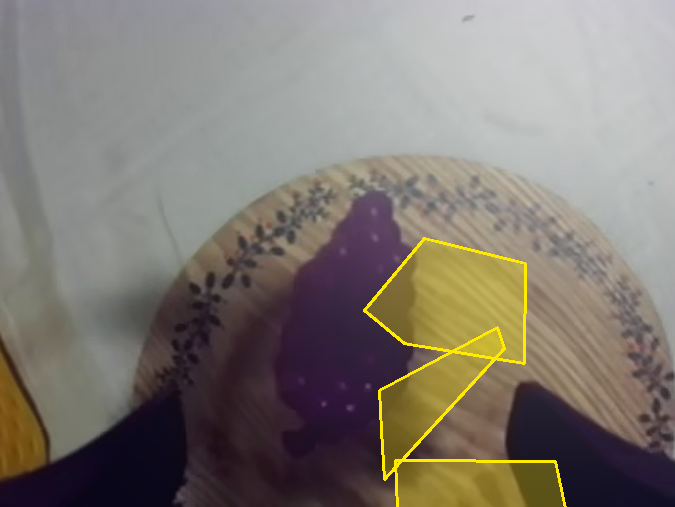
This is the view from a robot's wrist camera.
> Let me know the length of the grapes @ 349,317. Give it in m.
0.150 m
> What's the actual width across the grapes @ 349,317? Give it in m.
0.073 m
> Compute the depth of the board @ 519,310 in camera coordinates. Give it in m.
0.280 m
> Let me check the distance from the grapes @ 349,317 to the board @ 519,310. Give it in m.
0.096 m
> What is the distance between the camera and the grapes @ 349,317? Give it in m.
0.290 m
